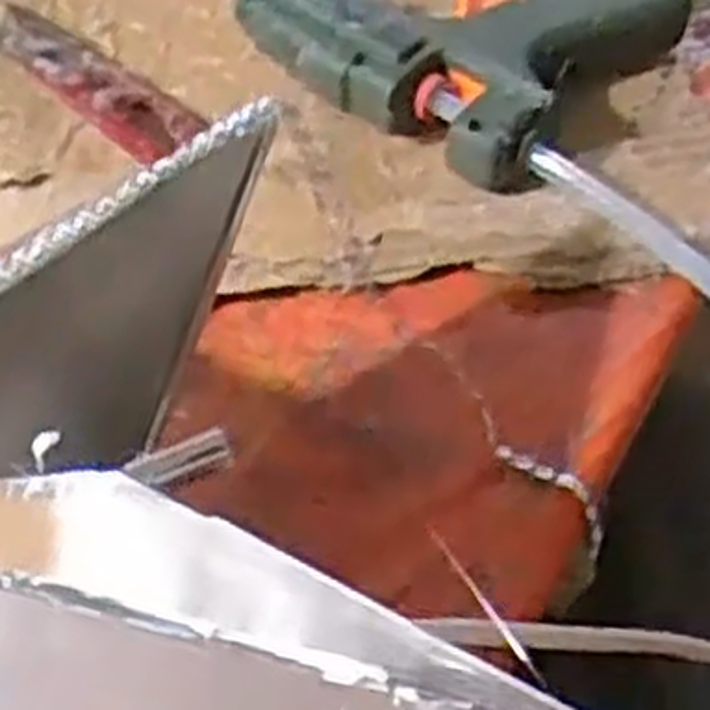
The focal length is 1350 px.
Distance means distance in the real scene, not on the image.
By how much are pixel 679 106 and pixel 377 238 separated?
4.74 inches

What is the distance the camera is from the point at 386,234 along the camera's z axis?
1.247 feet

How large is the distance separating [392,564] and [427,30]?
0.166 meters

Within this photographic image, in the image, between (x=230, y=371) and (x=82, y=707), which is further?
(x=230, y=371)

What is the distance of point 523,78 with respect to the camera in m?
0.393

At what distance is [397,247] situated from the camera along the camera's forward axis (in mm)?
378

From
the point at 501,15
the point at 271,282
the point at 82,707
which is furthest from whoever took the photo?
the point at 501,15

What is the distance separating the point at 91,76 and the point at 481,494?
0.195m

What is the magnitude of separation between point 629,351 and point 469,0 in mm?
140

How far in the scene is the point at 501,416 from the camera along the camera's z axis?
34.3cm

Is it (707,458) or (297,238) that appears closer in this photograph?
(297,238)

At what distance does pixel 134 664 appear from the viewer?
19.9 centimetres

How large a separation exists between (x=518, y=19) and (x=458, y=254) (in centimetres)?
8.7

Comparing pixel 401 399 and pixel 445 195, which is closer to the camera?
pixel 401 399

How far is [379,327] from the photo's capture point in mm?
370

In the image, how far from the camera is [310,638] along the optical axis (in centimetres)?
22.4

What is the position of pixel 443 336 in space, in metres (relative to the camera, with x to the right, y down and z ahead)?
(0.024, -0.005, 0.366)

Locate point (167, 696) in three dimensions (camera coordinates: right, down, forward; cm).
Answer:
(-2.7, 5.0, 19.9)

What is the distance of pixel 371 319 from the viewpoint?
1.215 ft

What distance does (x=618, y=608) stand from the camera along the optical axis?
1.346 ft

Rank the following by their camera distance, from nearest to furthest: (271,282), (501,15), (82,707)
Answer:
(82,707)
(271,282)
(501,15)

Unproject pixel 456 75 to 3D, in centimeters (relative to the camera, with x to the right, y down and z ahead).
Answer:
(3.0, -8.2, 39.6)

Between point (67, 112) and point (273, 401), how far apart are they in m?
0.132
